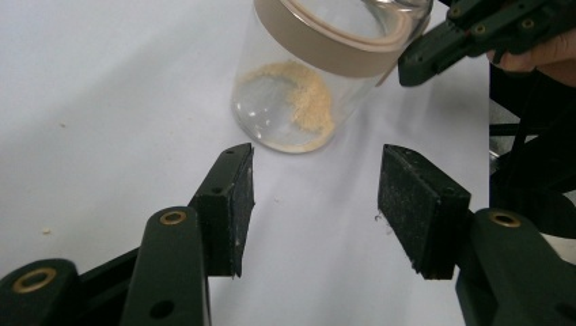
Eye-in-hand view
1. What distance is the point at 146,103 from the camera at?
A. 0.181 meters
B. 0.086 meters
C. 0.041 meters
A.
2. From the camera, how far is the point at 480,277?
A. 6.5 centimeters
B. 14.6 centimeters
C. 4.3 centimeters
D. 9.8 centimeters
A.
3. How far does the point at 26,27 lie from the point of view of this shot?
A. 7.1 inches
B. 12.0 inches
A.
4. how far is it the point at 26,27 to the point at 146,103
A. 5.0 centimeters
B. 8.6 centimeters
B.
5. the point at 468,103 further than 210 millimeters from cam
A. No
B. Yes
B.
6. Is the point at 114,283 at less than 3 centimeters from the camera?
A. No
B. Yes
A.
